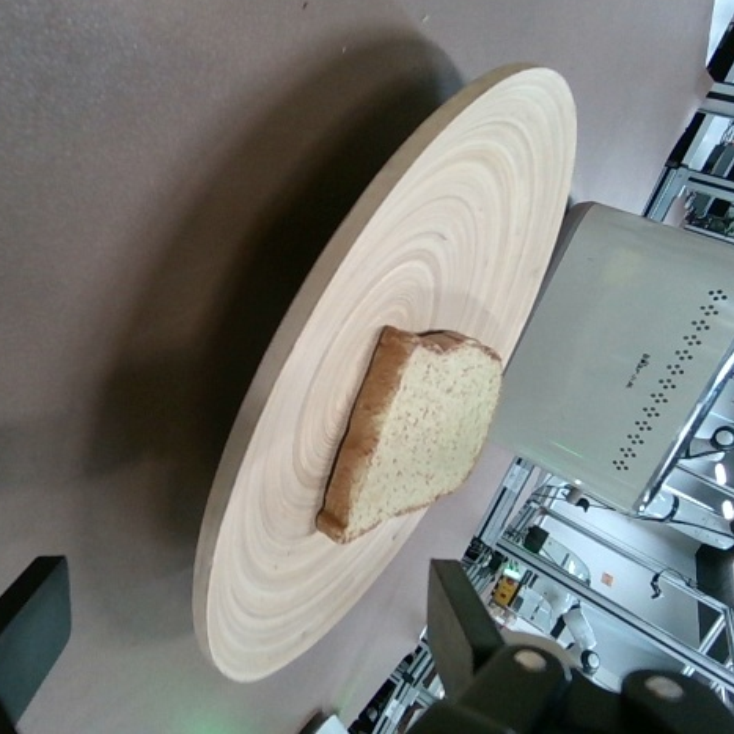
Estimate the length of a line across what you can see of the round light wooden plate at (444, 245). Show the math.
Actual size ≈ 24.7 cm
Edge pixels: (216, 664), (544, 69)
Size in pixels = √((544 − 216)² + (664 − 69)²) = 679 px
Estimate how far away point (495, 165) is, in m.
0.273
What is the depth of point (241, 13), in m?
0.155
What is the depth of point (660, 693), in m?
0.094
